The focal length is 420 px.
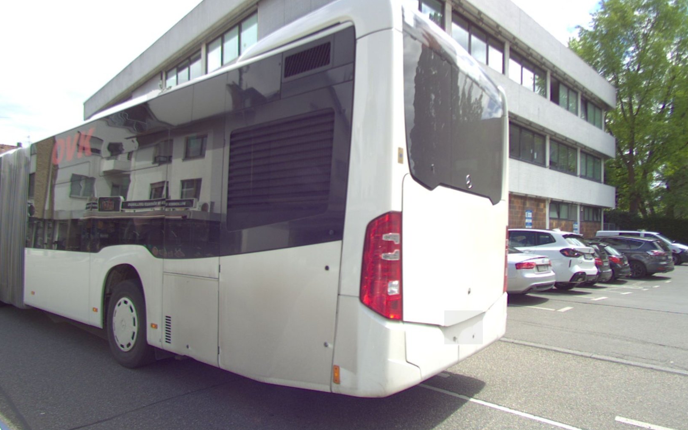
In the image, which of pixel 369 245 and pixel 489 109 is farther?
pixel 369 245

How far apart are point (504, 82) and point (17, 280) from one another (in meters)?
7.92

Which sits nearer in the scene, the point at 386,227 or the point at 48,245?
the point at 386,227

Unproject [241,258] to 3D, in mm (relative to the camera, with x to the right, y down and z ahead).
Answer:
(-813, 336, 3339)

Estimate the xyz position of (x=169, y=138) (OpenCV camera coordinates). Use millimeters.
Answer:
(-1655, -707, 4011)

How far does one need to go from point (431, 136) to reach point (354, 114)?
2.11ft

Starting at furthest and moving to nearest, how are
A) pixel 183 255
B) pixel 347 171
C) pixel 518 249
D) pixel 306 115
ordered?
pixel 183 255 → pixel 306 115 → pixel 347 171 → pixel 518 249

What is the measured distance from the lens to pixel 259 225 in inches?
224

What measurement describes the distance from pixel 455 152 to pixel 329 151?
996mm

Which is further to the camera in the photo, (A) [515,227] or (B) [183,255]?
(B) [183,255]

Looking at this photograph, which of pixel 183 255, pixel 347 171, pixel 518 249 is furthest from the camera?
pixel 183 255

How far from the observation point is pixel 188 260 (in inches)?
150

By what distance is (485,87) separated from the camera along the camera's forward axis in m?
2.25

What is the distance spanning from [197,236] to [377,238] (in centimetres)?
197

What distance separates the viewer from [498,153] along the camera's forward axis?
7.28 feet

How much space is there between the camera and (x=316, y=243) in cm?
280

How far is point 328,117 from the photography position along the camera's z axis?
120 inches

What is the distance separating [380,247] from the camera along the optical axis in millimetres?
2552

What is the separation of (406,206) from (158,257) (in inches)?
107

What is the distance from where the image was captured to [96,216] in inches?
262

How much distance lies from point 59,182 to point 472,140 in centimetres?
621

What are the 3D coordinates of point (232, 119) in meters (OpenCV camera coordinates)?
(-0.94, -0.78, 3.58)

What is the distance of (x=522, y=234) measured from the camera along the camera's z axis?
225cm
